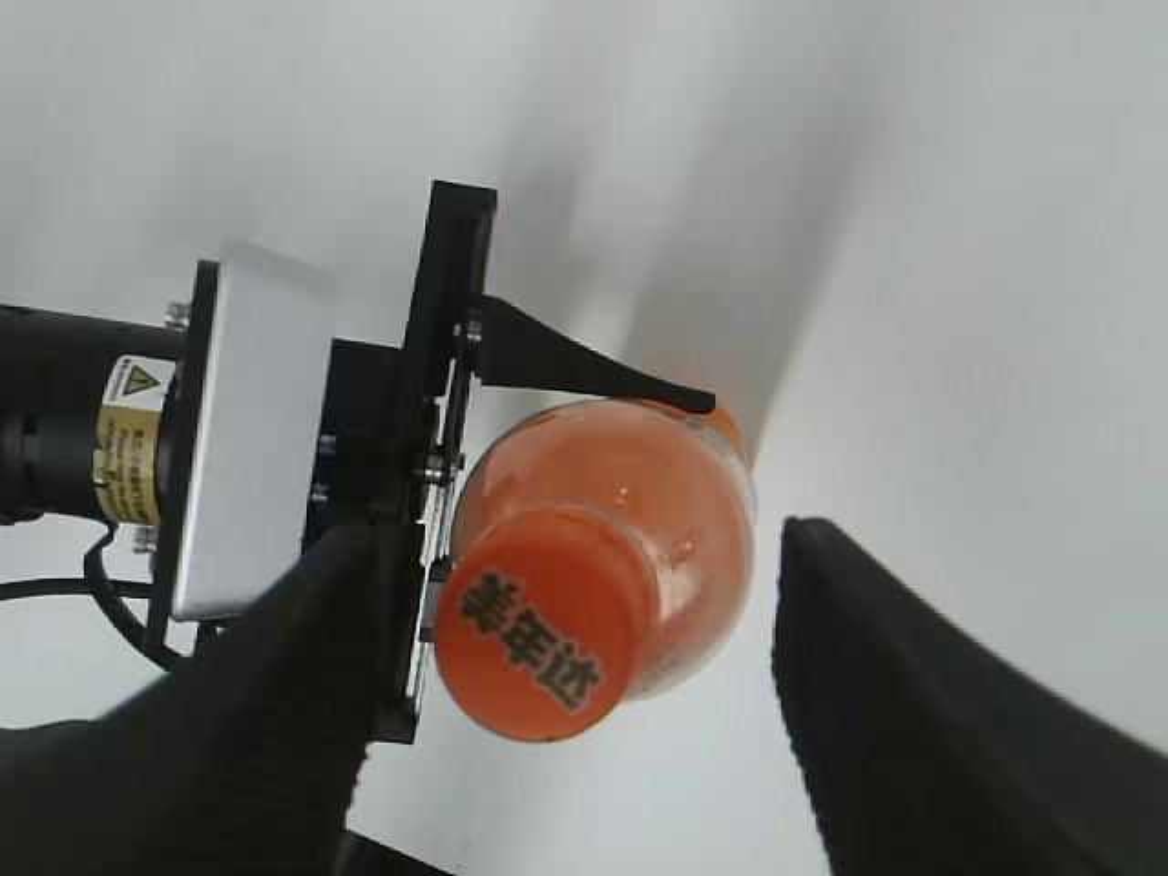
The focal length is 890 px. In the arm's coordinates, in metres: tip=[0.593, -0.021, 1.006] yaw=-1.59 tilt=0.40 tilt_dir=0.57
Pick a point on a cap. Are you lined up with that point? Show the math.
Cap: at (546, 626)
Spot straight below the gripper: (579, 592)
Offset right in the picture ~ -0.003 m
Offset up in the picture ~ -0.003 m
Picture right, in the arm's axes = (cos(yaw), sin(yaw)) = (cos(-1.59), sin(-1.59)) = (-0.019, -1.000)
Picture up, in the arm's axes = (-sin(yaw), cos(yaw)) = (1.000, -0.019)
Move = offset right * picture right + offset up * picture up = -0.003 * (-0.019, -1.000) + (-0.003) * (1.000, -0.019) = (-0.003, 0.003) m
Goal = tip + move = (0.593, -0.021) + (-0.003, 0.003) = (0.590, -0.018) m
Length of the move = sqrt((-0.003)**2 + 0.003**2) = 0.004 m
Lined up (within 0.02 m)? 0.004 < 0.02, so yes
